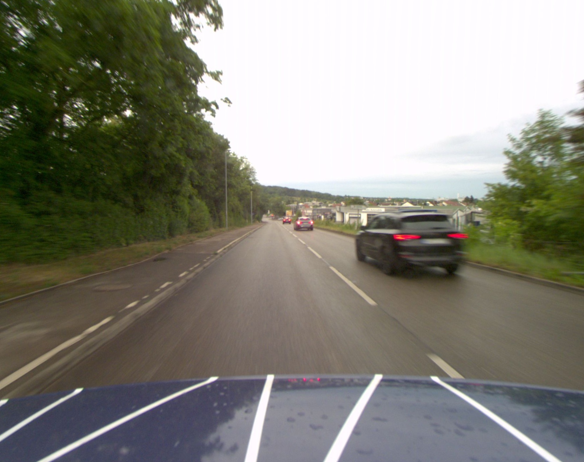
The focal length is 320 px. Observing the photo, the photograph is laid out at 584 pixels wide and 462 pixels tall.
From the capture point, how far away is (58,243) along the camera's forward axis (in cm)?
906

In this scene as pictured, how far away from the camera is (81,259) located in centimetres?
1031

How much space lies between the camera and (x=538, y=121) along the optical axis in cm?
1596

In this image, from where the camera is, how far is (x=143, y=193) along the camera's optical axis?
56.0 ft

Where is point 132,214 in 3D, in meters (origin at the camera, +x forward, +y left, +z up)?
(14.94, 7.83, 0.82)

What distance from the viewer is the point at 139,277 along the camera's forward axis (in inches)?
345

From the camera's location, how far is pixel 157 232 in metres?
17.3

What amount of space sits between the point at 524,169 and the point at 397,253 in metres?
11.6

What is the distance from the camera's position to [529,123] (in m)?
15.6

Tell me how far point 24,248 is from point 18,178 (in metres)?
2.69

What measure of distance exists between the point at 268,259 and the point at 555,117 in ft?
48.1

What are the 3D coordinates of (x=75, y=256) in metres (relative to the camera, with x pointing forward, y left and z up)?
(10.12, 7.21, -0.82)

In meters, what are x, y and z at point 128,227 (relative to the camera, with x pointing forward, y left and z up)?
(13.67, 7.32, 0.16)

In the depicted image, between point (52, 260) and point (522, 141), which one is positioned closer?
point (52, 260)

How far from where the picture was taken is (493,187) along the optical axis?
61.6ft

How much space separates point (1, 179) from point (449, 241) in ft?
39.2

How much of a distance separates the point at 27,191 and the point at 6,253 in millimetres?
3500

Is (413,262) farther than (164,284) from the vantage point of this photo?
No

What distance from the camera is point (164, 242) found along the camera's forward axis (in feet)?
55.4

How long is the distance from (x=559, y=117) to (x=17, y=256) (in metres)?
21.1

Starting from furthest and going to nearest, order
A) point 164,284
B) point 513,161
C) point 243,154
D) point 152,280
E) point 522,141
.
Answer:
point 243,154, point 513,161, point 522,141, point 152,280, point 164,284

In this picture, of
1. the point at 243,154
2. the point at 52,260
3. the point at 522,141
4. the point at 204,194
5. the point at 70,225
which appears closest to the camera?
the point at 52,260
